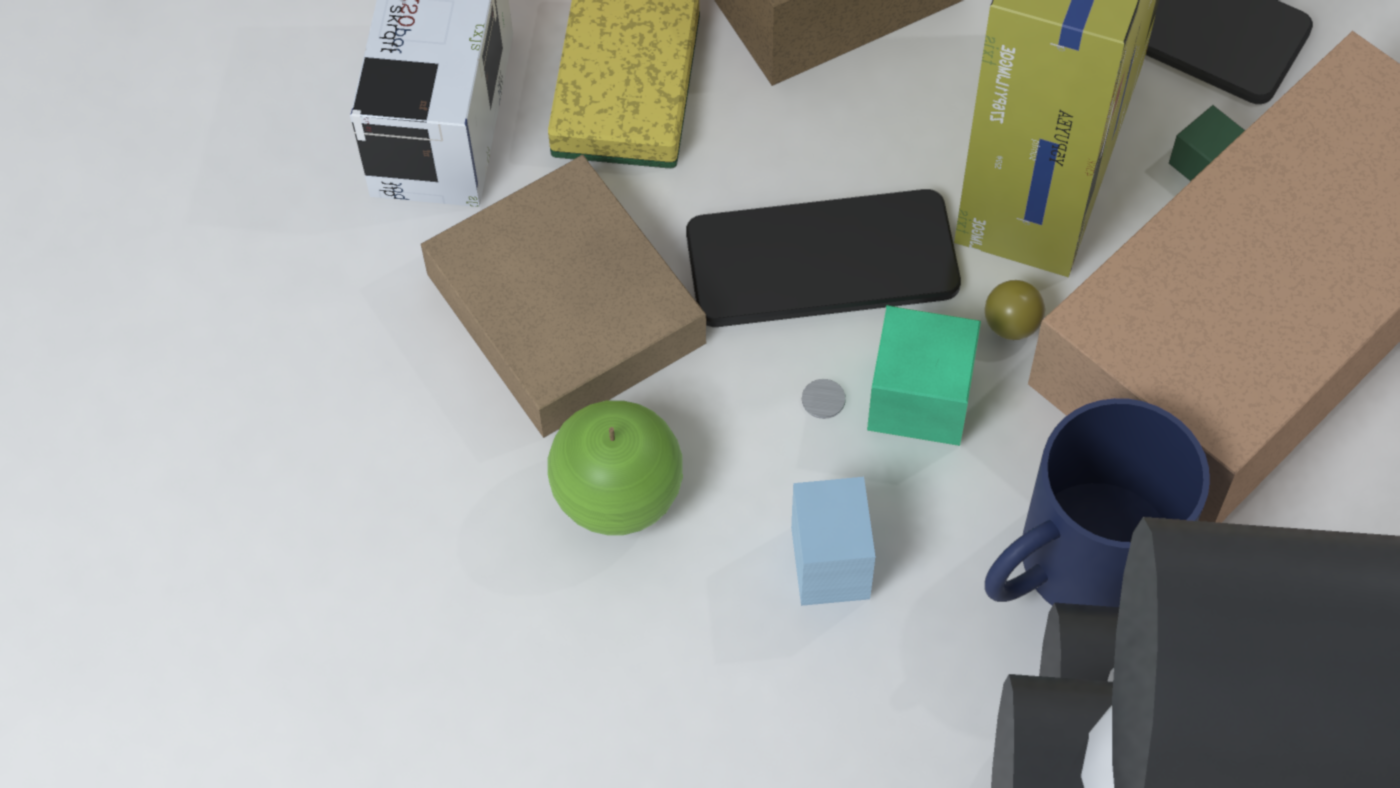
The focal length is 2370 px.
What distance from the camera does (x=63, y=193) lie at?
1.321 m

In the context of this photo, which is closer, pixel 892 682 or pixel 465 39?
pixel 892 682

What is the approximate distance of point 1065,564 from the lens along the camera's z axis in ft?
3.771

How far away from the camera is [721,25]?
1370 mm

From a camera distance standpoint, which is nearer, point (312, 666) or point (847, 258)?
point (312, 666)

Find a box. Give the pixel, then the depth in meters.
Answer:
[1047,123], 1.175 meters

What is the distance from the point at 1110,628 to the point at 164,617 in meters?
0.479

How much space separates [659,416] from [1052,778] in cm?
37.6

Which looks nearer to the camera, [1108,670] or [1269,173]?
[1108,670]

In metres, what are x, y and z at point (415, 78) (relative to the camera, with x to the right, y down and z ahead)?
(-0.151, -0.167, 1.258)

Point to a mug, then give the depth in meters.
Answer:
(1105, 495), 1.219 meters

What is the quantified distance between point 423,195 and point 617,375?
6.48 inches

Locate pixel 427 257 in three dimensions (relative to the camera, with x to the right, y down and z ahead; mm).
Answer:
(-145, -73, 1266)

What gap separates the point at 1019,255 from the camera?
1.284 m

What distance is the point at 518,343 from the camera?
123.3cm

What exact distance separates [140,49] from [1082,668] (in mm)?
678

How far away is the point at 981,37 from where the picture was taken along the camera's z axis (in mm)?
1364

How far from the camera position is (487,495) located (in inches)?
48.37

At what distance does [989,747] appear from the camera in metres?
1.160
